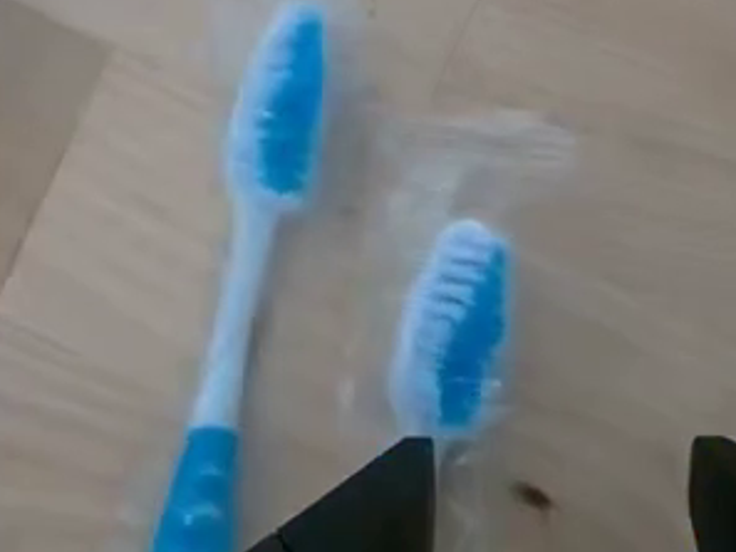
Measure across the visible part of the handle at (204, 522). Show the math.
Real size ≈ 1.1 cm
Endpoints: (165, 510), (233, 532)
Size in pixels = √((233 − 165)² + (532 − 510)²) = 71 px
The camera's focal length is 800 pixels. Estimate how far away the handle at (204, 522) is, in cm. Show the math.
Distance from the camera = focal length × real size ÷ size in pixels = 800 × 1.1 ÷ 71 = 12.4 cm
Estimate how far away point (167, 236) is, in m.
0.127
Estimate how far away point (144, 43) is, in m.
0.129
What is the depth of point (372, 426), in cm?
12.3
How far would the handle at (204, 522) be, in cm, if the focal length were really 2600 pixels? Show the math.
Distance from the camera = focal length × real size ÷ size in pixels = 2600 × 1.1 ÷ 71 = 40.3 cm
